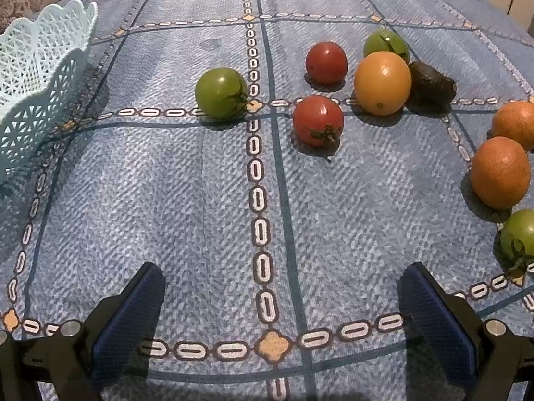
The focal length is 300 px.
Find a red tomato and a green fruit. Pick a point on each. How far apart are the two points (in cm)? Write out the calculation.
Red tomato: at (319, 120), depth ≈ 14.1 cm
Green fruit: at (220, 90), depth ≈ 14.9 cm
Difference across the image ≈ 5.4 cm
Depth difference = 14.9 − 14.1 = 0.8 cm
Straight-line distance = √(difference across the image² + depth difference²) = √(5.4² + 0.8²) = 5.5 cm
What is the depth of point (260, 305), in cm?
10.8
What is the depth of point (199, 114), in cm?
16.9
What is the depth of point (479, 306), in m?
0.105
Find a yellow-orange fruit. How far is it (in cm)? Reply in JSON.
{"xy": [500, 170], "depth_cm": 11.6}
